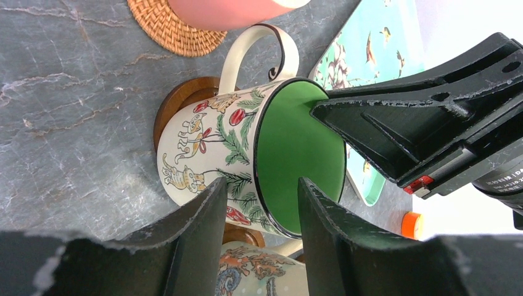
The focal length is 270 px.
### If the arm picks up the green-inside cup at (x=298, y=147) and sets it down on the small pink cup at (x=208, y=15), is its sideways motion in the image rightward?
No

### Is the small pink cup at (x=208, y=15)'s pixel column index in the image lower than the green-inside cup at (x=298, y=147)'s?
Yes

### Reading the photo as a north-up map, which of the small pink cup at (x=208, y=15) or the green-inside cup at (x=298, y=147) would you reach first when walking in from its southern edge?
The green-inside cup

